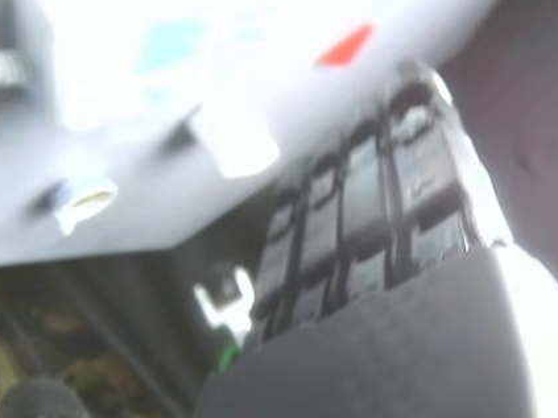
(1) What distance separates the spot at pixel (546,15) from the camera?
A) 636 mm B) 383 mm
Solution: A
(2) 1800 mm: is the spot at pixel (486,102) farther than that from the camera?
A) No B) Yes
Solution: A
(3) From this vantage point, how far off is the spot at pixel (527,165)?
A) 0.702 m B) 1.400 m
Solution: A
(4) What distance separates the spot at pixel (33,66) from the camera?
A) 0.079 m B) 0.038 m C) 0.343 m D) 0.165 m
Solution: D
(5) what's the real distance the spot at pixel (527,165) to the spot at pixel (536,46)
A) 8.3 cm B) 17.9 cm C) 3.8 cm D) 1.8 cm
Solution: B
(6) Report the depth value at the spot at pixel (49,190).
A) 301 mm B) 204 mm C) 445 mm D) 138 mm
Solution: A
